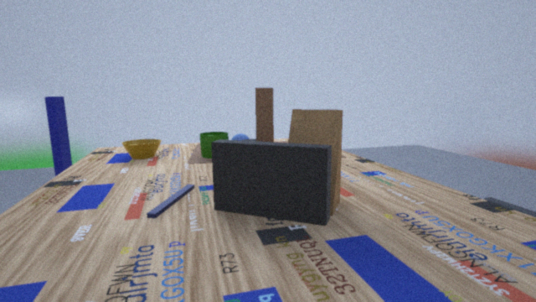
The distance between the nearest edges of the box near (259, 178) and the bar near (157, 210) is 7 centimetres.
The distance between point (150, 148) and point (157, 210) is 41 centimetres.
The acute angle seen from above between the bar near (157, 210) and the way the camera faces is 9°.
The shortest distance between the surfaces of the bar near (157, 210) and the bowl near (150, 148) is 29 centimetres.
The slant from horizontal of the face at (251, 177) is 90°.
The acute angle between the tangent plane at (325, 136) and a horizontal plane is 67°.
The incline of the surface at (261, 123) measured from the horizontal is 90°.
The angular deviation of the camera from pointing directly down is 80°.
